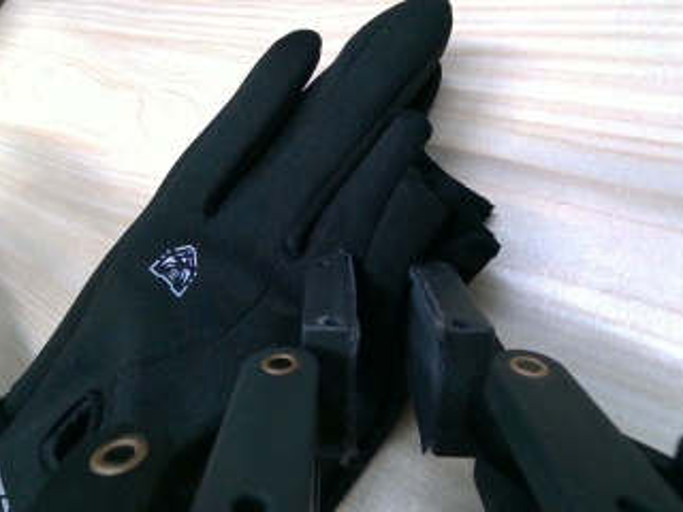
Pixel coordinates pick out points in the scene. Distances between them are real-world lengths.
Input: Judging from the image, how far is the spot at (457, 171) from the spot at (191, 43)?
Output: 15.3 centimetres
Input: Can you measure the spot at (139, 169) to the spot at (321, 203)?
Output: 11.4 centimetres
Input: I'd like the distance from the camera to the spot at (532, 158).
Output: 12.7 centimetres
Input: Range to the spot at (553, 365)?
Output: 7.0 centimetres
Input: What's the range from the camera to the spot at (321, 203)?
Output: 11.2 centimetres
